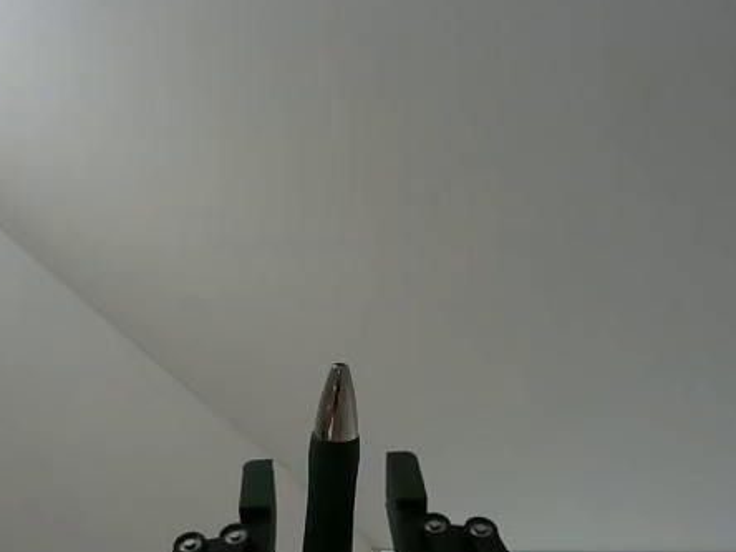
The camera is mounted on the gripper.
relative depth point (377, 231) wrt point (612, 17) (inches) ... 7
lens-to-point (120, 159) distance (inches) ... 21
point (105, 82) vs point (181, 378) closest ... point (105, 82)
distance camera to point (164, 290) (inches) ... 26
